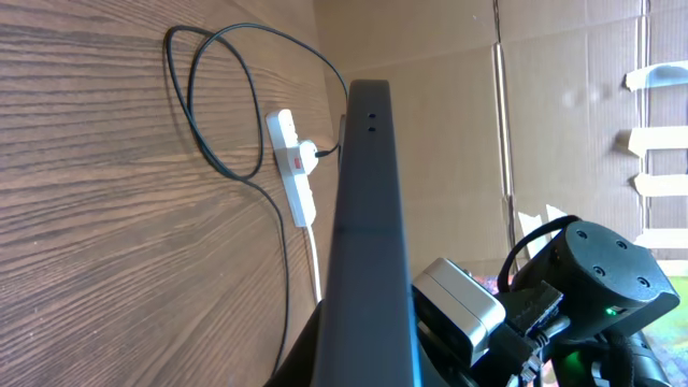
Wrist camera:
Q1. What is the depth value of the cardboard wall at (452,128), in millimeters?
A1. 902

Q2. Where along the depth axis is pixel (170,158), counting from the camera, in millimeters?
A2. 343

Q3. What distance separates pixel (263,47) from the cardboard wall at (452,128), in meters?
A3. 0.528

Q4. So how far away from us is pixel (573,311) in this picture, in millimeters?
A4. 204

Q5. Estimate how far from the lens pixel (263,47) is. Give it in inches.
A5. 22.9

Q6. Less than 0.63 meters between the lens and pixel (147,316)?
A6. yes

